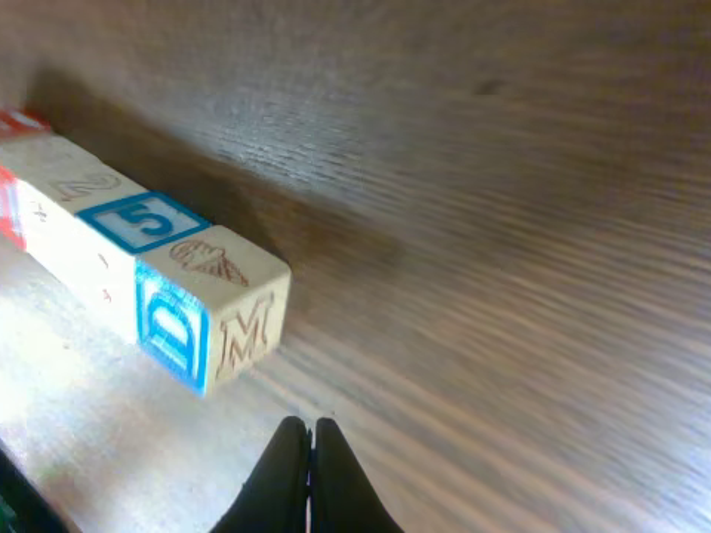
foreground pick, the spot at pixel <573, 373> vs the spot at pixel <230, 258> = spot at pixel <573, 373>
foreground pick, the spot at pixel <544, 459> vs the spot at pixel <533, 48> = spot at pixel <533, 48>
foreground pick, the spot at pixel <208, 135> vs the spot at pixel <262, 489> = spot at pixel <262, 489>
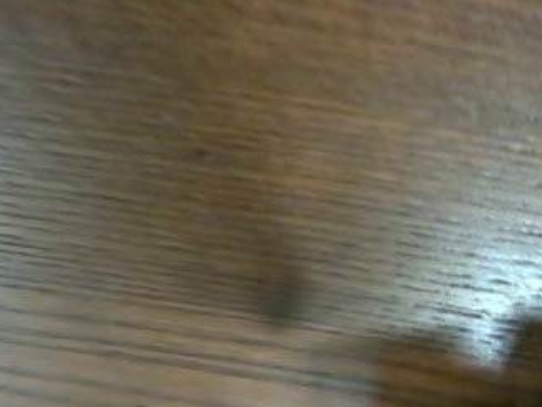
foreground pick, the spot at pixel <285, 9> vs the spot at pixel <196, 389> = spot at pixel <285, 9>
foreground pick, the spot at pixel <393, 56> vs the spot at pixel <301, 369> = spot at pixel <393, 56>
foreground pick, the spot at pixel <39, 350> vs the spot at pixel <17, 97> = spot at pixel <17, 97>
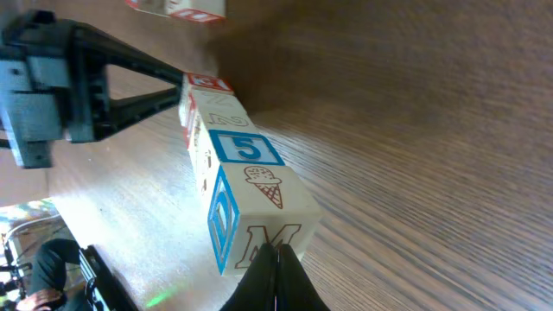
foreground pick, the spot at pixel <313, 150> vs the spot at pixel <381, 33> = spot at pixel <381, 33>
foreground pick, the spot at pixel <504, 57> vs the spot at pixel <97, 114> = spot at pixel <504, 57>
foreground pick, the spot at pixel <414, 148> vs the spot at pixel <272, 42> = spot at pixel <414, 148>
